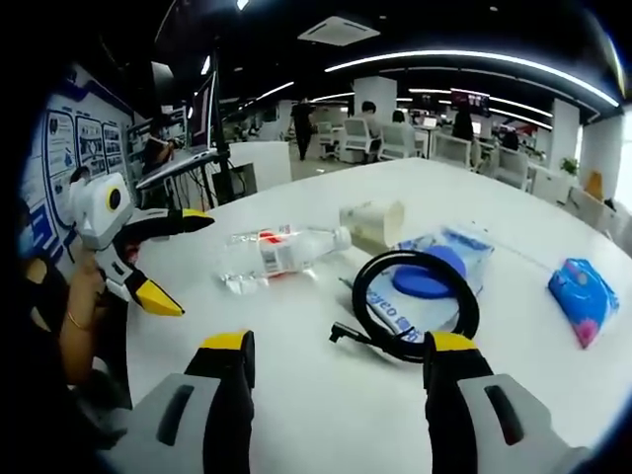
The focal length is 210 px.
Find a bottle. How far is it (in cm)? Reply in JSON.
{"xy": [267, 252], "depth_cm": 23.1}
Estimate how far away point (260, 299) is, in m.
0.23
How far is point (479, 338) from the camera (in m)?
0.17
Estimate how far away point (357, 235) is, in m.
0.31
